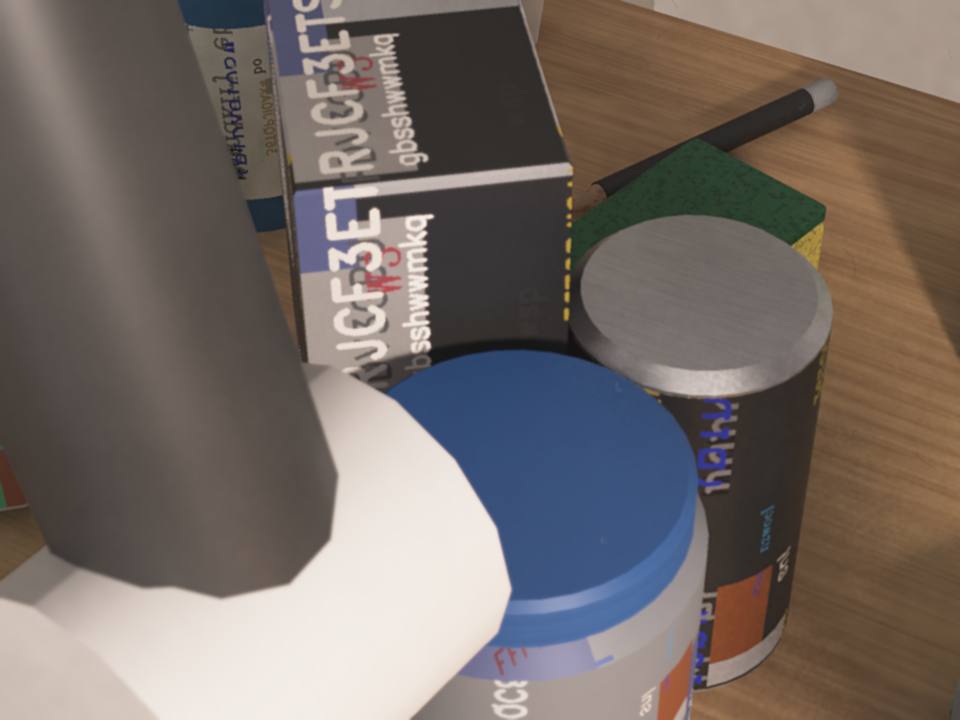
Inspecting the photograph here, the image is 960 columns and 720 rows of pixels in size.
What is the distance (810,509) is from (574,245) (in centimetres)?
11.7

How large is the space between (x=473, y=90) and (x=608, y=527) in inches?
4.30

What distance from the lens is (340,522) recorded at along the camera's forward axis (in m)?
0.340

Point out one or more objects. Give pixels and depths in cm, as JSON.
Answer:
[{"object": "jar", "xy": [572, 537], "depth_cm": 42.5}]

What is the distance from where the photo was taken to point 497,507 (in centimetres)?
43.1

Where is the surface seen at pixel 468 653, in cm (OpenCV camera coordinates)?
(-0.2, 5.4, 36.9)

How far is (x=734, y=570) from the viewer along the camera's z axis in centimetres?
51.4

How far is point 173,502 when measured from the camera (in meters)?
0.315

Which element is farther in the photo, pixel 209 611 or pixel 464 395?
pixel 464 395

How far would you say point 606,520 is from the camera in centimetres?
42.8

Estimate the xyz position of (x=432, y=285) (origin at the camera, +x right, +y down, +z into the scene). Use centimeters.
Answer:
(-1.1, -1.7, 46.1)

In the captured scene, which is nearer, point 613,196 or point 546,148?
point 546,148

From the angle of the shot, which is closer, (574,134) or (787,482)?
(787,482)

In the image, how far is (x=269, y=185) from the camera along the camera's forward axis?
68.4 centimetres

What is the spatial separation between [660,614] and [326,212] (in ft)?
0.376

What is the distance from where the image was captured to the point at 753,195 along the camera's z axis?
26.17 inches

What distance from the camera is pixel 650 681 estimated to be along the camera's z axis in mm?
440

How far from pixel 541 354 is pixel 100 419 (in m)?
0.176
